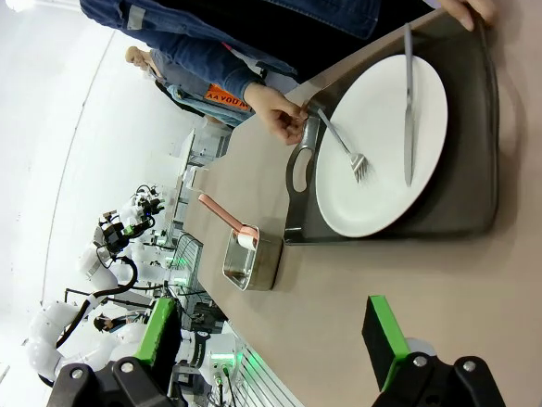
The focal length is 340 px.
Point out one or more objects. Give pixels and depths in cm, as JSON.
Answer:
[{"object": "tray", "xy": [463, 136], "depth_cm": 31.1}]

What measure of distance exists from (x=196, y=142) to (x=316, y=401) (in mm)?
4445

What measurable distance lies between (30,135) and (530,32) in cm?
512.5

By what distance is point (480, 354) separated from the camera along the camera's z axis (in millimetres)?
234

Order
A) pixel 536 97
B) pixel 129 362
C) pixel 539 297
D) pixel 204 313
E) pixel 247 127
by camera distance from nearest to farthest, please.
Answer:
pixel 129 362 → pixel 539 297 → pixel 536 97 → pixel 247 127 → pixel 204 313

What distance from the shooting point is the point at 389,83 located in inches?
16.85

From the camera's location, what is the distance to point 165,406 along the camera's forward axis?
0.08 metres

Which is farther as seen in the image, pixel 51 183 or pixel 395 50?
pixel 51 183

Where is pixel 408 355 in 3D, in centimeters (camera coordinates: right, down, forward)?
(4.4, 4.8, 9.3)

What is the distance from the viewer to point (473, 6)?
0.29 meters

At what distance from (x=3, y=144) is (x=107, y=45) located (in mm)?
2072

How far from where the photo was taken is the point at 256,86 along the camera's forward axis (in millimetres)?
641

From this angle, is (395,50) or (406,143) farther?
(395,50)

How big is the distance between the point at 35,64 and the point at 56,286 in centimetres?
320.6

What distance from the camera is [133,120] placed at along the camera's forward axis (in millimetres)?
4438

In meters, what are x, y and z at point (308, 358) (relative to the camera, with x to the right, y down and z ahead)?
(0.056, 0.231, 0.464)

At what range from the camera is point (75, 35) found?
390.3 centimetres

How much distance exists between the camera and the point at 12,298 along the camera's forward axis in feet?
12.04
